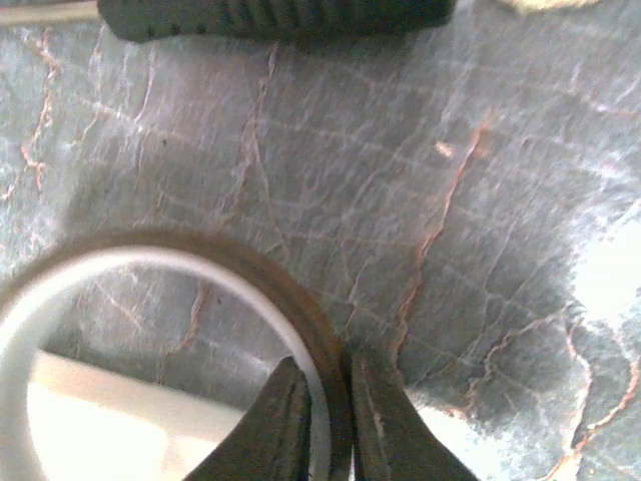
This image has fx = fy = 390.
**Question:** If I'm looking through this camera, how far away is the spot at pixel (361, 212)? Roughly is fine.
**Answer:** 9 cm

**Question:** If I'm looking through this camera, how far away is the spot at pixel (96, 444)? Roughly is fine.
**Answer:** 12 cm

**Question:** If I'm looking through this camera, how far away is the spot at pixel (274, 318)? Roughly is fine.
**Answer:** 9 cm

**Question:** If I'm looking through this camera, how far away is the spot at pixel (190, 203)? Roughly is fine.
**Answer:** 10 cm

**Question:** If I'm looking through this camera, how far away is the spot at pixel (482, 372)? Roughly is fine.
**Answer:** 9 cm

